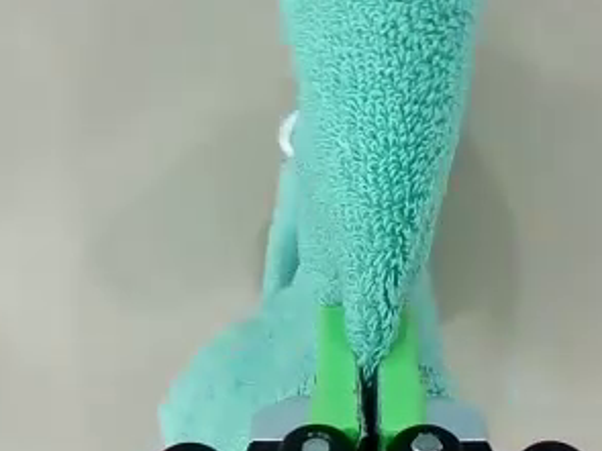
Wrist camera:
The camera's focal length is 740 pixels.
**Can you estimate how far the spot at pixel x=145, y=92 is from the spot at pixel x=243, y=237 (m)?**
It's about 0.082 meters.

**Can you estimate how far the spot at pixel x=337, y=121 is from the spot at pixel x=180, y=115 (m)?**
It's about 0.217 meters.

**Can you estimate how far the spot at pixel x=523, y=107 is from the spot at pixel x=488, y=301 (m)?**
It's about 0.090 meters.

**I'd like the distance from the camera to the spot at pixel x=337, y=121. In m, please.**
Looks like 0.134 meters.

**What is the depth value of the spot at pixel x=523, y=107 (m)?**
Close to 0.312 meters.

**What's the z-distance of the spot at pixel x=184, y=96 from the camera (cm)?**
Roughly 33.7 centimeters from the viewpoint.

